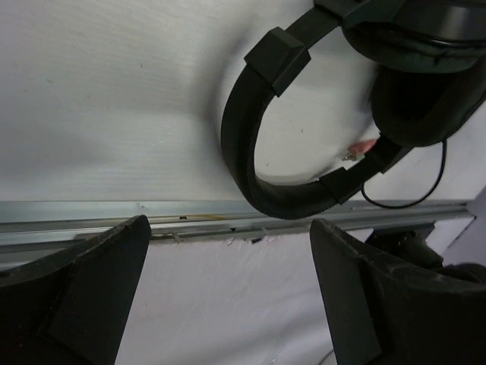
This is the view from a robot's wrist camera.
Operator: Sweeping sideways from the photo's centre, which direction gets you to the earcup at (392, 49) before you hit the edge, right or left?
Robot: Right.
Operator: In which direction, right or left, would the headphones travel across the frame if it were taken away from the middle?
Robot: Right.
